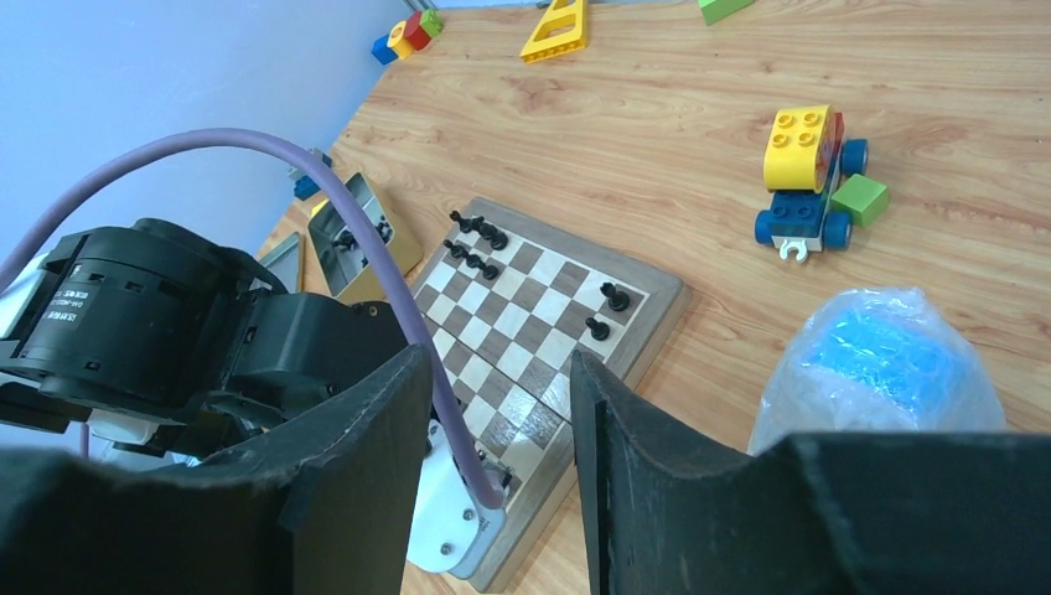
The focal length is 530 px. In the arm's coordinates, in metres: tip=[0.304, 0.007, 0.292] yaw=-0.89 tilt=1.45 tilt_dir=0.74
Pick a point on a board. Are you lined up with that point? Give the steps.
Board: pixel (505, 321)
Going straight down, the gripper lands at: (724, 513)
Gap right in the image ≈ -0.161 m
Gap up in the image ≈ 0.182 m
Image right, in the arm's axes = (cos(yaw), sin(yaw)) = (cos(-0.89), sin(-0.89)) = (0.629, -0.777)
Image up, in the arm's axes = (-sin(yaw), cos(yaw)) = (0.777, 0.629)
Move = gap right × image right + gap up × image up = -0.161 × (0.629, -0.777) + 0.182 × (0.777, 0.629) = (0.040, 0.240) m
Goal = tip + move = (0.304, 0.007) + (0.040, 0.240) = (0.344, 0.247) m
Distance to move = √(0.040² + 0.240²) = 0.243 m
Lined up (within 0.02 m)? 0.243 ≥ 0.02, so no
